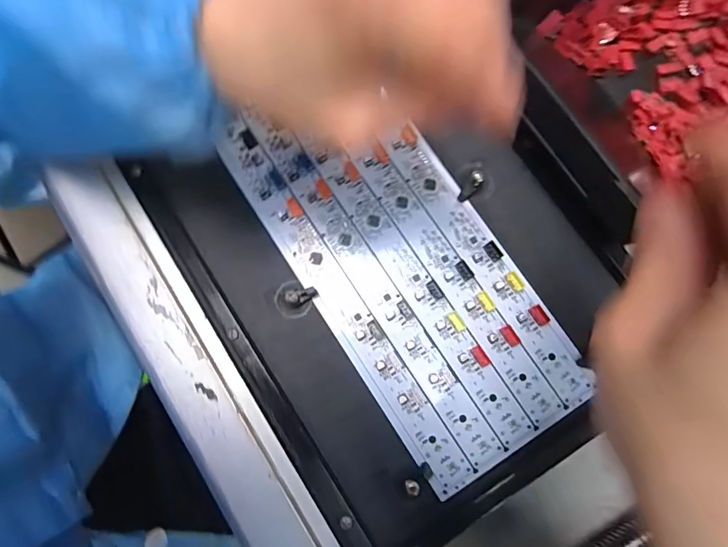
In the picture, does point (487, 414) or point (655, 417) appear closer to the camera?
point (655, 417)

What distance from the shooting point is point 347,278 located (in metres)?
0.265

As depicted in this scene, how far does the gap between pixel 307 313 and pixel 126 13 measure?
174mm

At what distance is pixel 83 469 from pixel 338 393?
25.8 cm

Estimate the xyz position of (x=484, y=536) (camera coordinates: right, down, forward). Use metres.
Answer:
(0.091, 0.198, 0.311)

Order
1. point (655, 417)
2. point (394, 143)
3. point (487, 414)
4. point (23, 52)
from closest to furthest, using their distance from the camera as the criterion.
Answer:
point (655, 417) < point (23, 52) < point (487, 414) < point (394, 143)

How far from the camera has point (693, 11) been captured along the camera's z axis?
0.263 metres

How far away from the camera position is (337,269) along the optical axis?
0.266 m

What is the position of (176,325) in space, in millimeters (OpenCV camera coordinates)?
(-115, 32, 252)

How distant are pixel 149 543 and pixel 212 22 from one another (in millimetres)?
433

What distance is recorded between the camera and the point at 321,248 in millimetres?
267

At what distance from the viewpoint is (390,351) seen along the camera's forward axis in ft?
0.841

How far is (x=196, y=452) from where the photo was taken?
0.791ft

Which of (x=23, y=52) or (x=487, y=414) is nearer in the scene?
(x=23, y=52)

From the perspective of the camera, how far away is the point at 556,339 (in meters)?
0.255

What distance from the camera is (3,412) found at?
252mm

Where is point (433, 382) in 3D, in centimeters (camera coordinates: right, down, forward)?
(4.3, 6.7, 25.3)

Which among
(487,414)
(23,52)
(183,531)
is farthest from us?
(183,531)

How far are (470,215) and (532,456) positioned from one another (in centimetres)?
15.0

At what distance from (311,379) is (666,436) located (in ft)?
0.630

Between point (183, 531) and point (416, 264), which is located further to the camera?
point (183, 531)

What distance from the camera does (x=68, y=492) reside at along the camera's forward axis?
26.8 centimetres

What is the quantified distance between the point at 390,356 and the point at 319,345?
45mm
